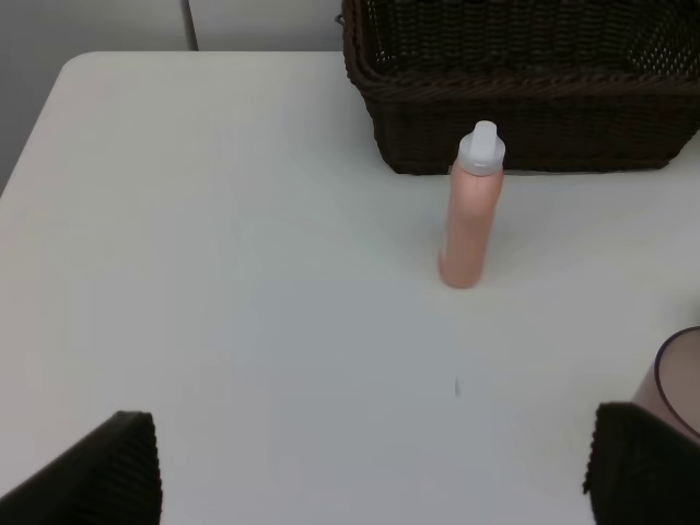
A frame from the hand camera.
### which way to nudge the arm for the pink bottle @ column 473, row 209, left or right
right

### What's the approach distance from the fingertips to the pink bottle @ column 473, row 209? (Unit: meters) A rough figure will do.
0.29

